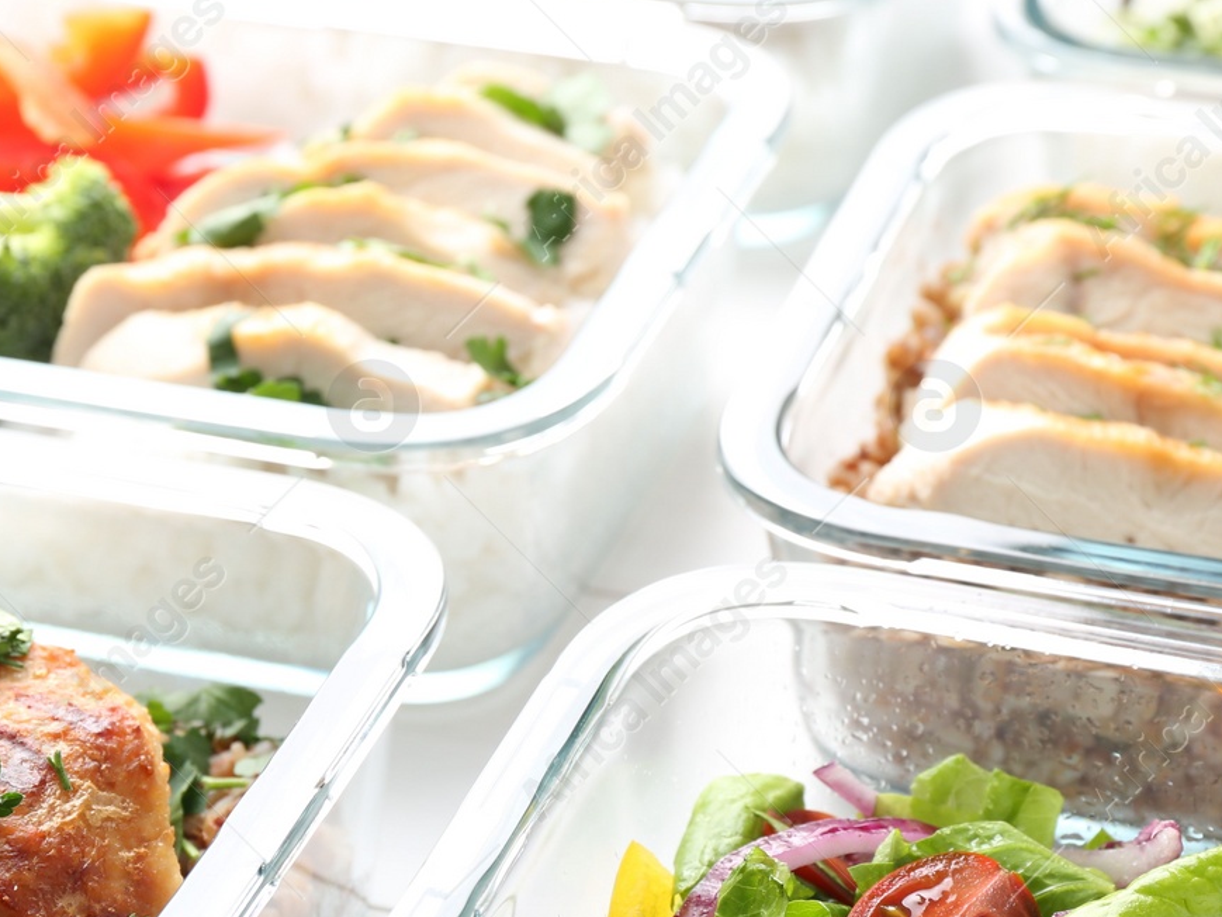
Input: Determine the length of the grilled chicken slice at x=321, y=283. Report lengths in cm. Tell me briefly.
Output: Around 8.9 cm, longest side.
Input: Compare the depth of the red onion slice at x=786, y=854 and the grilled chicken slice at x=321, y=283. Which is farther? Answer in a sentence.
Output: The grilled chicken slice is the farther one.
